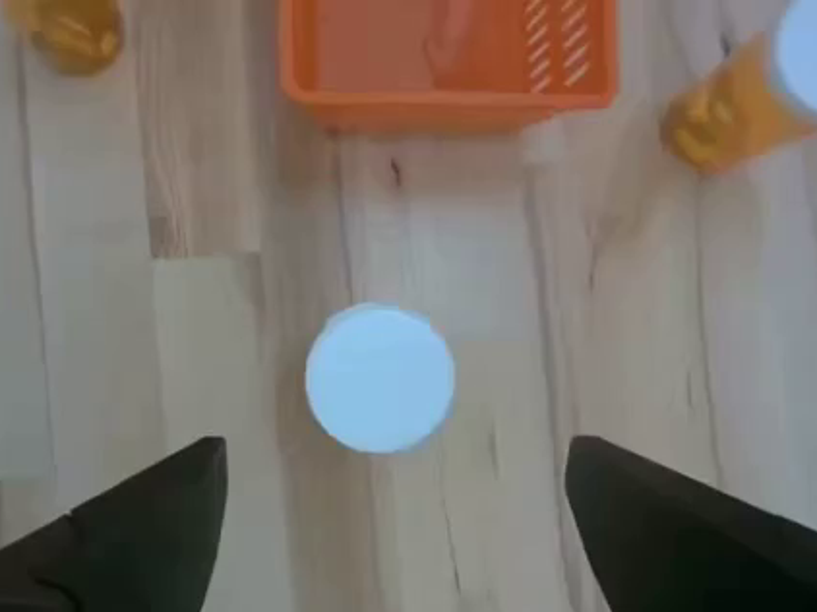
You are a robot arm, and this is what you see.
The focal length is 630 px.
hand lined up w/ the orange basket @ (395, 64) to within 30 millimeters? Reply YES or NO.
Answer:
NO
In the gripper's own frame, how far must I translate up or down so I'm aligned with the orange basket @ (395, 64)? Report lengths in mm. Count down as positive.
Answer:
-76
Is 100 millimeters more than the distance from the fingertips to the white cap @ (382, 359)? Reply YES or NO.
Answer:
YES
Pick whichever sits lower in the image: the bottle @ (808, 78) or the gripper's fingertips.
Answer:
the gripper's fingertips
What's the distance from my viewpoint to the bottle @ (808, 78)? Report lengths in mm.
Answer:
204
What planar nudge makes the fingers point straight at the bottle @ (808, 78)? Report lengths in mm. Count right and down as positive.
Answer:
[144, -68]
